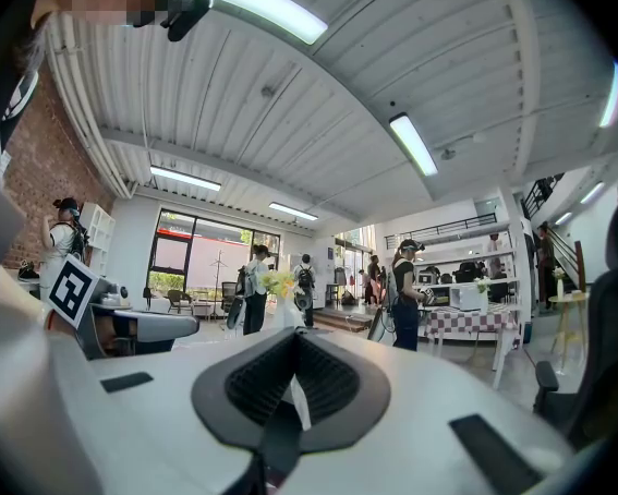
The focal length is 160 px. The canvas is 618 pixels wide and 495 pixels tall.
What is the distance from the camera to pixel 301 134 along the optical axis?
192.3 cm

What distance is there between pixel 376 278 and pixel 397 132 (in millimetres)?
4233

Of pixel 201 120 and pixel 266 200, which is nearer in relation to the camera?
pixel 201 120

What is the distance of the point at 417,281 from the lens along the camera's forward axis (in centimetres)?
292.0

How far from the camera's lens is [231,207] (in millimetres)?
4176

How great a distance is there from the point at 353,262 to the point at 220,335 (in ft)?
15.798

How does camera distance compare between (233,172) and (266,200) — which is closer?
(233,172)

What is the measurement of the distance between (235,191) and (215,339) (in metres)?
3.044

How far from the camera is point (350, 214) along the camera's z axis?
4.335 metres

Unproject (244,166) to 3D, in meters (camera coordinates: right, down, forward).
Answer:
(-1.106, -1.420, 2.535)

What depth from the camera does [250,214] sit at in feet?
14.842

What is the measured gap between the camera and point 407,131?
1358 millimetres

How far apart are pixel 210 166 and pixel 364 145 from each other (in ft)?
7.790

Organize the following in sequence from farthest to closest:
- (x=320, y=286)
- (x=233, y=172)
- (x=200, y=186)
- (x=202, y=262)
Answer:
(x=320, y=286), (x=202, y=262), (x=200, y=186), (x=233, y=172)

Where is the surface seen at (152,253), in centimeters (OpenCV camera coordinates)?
(-376.4, 17.7, 295.8)

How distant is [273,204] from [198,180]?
144.3 cm

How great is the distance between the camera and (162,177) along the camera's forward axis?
8.223 ft

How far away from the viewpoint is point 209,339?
2318 mm

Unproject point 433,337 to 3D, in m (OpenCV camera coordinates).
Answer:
(1.335, 0.957, 1.419)

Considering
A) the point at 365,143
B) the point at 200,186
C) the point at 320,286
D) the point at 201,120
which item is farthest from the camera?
the point at 320,286

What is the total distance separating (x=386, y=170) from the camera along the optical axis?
2.547 metres

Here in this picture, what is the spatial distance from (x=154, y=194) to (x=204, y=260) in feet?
6.882

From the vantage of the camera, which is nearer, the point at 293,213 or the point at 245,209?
the point at 293,213
